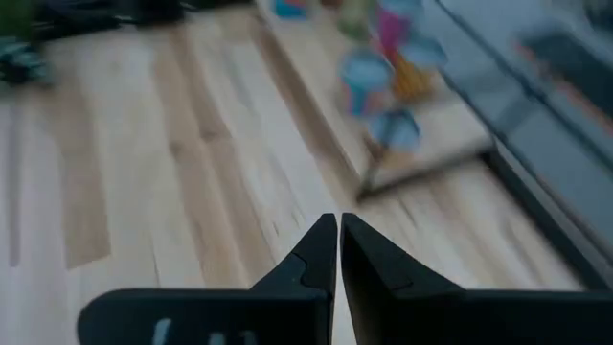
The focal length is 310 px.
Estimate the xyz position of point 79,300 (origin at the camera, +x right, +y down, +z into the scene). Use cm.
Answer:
(-24.3, 13.2, 31.8)

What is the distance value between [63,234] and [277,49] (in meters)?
0.37

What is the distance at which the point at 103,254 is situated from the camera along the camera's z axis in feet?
1.12

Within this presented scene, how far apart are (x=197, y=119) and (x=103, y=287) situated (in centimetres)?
23.8

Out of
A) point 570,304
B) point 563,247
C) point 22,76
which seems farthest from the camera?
point 22,76

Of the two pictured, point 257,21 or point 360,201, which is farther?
point 257,21

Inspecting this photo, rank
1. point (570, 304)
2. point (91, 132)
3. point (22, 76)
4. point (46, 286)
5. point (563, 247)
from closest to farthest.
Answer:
1. point (570, 304)
2. point (46, 286)
3. point (563, 247)
4. point (91, 132)
5. point (22, 76)

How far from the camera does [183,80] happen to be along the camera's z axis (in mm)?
479

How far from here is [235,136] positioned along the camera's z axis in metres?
0.43

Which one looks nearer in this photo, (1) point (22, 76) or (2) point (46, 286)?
(2) point (46, 286)

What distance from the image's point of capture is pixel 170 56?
0.50 meters

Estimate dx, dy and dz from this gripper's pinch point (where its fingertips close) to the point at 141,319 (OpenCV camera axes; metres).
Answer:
(-0.029, -0.002, -0.075)

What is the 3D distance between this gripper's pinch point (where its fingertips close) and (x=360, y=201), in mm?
295

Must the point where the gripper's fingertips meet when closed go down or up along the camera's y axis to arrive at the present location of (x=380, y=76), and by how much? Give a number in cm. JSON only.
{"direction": "up", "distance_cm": 13.5}

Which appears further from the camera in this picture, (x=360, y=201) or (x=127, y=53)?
(x=127, y=53)

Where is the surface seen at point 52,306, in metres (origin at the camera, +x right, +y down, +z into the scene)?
(-0.267, 0.136, 0.314)

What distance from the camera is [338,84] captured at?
17.10 inches

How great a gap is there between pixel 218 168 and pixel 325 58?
0.22m

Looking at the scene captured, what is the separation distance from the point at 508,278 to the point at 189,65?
540 mm

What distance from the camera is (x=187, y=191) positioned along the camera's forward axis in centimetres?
38.8

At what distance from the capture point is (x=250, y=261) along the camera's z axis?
35.2 centimetres

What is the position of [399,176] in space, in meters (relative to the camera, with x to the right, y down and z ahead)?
(0.118, 0.005, 0.421)

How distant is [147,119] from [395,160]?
346 millimetres

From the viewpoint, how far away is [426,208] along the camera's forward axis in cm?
40.1

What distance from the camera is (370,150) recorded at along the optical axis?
1.257ft

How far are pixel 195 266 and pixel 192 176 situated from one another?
11.7cm

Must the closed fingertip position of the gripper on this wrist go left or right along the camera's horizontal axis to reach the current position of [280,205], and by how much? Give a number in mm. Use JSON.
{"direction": "left", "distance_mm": 51}
